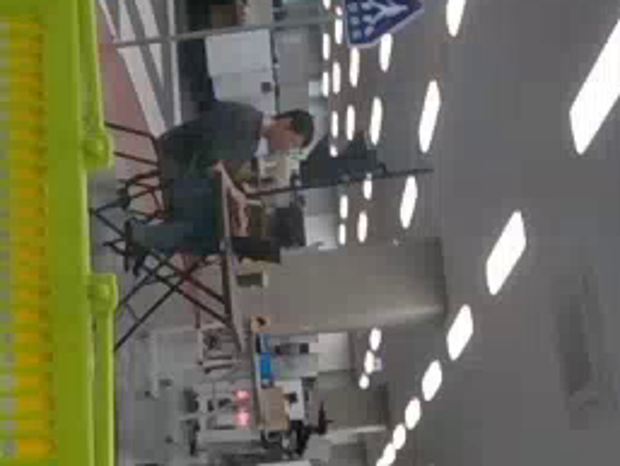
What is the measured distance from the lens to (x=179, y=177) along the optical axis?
16.170 feet

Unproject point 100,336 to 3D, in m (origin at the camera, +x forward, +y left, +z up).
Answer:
(0.510, 0.115, -0.057)

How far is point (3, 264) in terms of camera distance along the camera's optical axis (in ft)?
1.69

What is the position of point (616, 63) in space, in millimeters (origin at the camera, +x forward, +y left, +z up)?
(4930, -1420, 783)

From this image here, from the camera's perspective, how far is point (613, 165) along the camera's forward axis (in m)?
5.07

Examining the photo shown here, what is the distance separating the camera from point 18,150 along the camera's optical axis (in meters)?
0.54

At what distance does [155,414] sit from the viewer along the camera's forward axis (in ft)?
20.62

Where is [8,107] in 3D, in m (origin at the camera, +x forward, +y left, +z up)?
(0.545, 0.175, 0.074)

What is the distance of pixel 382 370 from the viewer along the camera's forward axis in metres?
8.72

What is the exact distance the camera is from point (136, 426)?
558.9 centimetres

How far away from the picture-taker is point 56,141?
0.54 metres

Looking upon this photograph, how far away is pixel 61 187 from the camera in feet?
1.75
